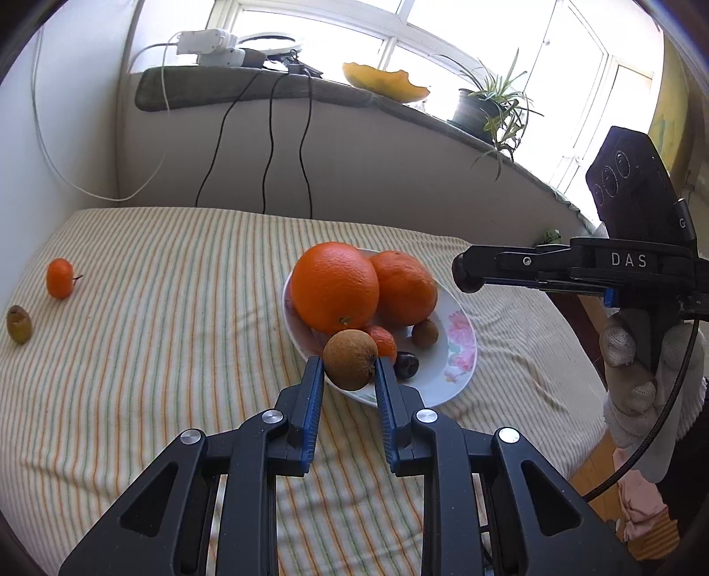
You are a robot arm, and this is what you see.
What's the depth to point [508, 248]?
5.2 in.
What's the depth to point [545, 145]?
52.0 in.
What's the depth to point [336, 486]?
5.6 in.
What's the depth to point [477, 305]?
13.5 in.
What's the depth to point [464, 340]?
9.4 in.
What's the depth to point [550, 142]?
51.0 in.
